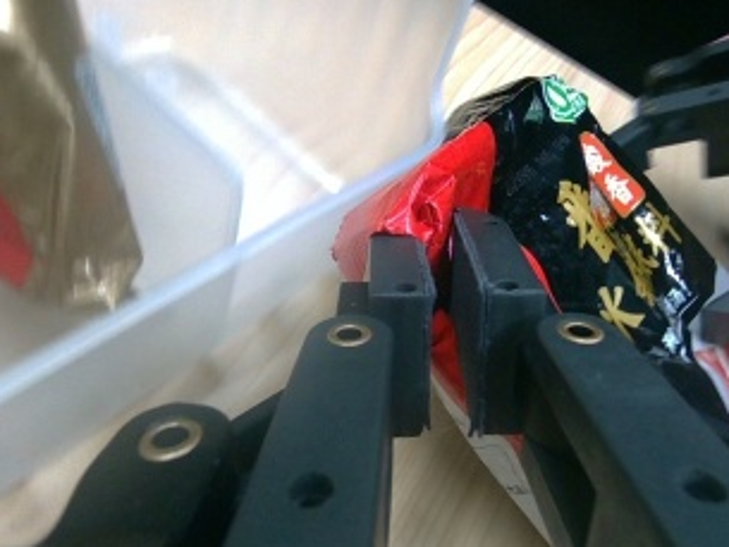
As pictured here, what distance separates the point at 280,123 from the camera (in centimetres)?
21.8

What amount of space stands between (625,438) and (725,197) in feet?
1.115

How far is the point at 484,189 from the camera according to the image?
0.454 ft

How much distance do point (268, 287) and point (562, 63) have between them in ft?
0.985

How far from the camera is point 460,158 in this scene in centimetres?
12.6

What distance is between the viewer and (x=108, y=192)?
0.354 ft

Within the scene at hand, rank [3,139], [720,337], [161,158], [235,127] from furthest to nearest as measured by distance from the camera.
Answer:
1. [235,127]
2. [161,158]
3. [720,337]
4. [3,139]

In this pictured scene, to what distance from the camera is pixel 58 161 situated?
99 mm

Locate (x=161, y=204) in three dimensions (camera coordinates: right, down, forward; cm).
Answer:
(-6.6, -2.3, 17.5)

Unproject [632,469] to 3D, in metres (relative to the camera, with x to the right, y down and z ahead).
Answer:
(0.026, 0.019, 0.049)

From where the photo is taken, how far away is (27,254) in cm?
10.6

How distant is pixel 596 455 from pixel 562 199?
101 mm

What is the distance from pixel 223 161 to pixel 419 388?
138mm

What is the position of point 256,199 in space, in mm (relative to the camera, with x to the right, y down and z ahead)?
(-38, -27, 188)

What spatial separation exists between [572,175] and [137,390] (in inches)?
5.14

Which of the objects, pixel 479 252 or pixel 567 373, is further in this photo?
pixel 479 252

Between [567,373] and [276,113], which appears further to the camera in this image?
[276,113]

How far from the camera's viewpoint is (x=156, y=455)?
0.059 meters

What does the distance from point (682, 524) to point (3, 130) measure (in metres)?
0.113

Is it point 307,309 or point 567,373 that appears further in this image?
point 307,309

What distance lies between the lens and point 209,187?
185mm

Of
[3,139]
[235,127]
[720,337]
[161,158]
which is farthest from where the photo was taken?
[235,127]

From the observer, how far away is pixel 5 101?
91 mm
